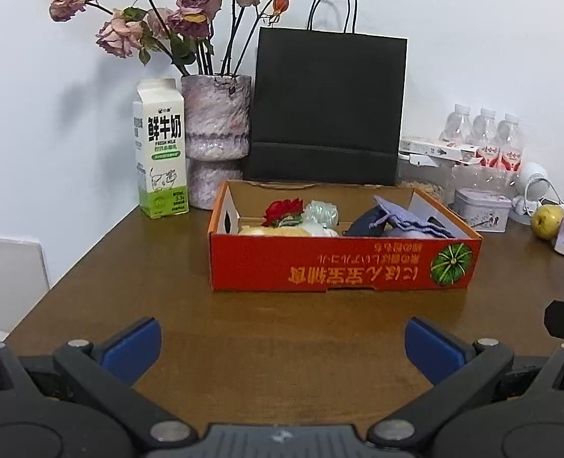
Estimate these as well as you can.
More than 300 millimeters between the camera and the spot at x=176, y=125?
Yes
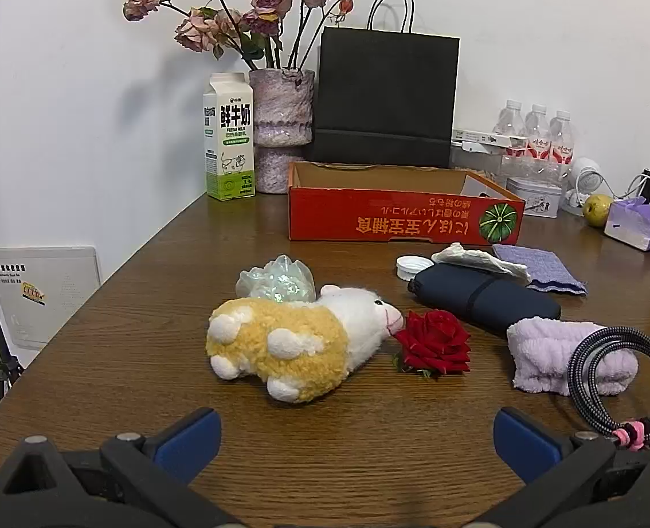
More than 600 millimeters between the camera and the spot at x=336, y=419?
No
